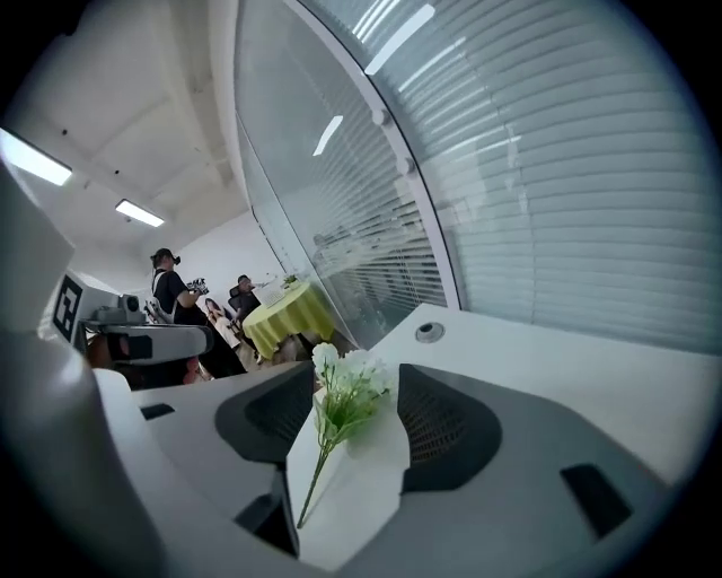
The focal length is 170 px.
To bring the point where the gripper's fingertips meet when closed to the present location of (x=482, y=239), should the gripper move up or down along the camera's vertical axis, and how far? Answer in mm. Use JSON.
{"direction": "up", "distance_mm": 135}

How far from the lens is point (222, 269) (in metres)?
2.985

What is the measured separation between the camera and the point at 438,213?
0.302 metres

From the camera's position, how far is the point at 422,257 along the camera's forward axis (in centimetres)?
40.2

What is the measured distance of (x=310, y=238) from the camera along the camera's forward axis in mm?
1009

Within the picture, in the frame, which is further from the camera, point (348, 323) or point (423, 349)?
point (348, 323)

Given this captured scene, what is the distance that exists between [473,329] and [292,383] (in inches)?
13.88

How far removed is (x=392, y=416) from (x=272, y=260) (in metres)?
3.831

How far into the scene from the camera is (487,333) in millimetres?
274

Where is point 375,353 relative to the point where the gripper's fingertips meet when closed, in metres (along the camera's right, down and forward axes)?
(0.043, 0.106, 0.268)

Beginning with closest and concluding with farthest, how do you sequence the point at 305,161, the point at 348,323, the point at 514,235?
the point at 514,235 < the point at 305,161 < the point at 348,323

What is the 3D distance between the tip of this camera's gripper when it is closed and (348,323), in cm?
132.2

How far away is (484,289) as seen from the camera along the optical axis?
0.310m

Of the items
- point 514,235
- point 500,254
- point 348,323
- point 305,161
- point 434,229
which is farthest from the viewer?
point 348,323

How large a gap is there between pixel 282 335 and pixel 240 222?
3.232 meters

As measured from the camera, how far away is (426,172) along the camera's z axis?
274mm

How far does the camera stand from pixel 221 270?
297.6 cm

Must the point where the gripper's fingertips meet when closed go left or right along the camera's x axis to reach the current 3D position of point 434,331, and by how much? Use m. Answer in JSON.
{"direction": "right", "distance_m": 0.173}

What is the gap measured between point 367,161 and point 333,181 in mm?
191

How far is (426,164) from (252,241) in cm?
394.7

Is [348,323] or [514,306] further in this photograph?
[348,323]

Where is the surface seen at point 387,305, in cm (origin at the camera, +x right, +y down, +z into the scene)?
(11.5, 8.4, 68.8)

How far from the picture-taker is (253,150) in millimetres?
1048

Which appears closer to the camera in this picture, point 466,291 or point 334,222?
point 466,291

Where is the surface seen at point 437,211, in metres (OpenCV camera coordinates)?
(0.151, -0.142, 0.300)

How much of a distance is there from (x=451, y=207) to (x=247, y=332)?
68.29 inches

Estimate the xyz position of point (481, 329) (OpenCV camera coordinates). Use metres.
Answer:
(0.242, 0.088, 0.291)
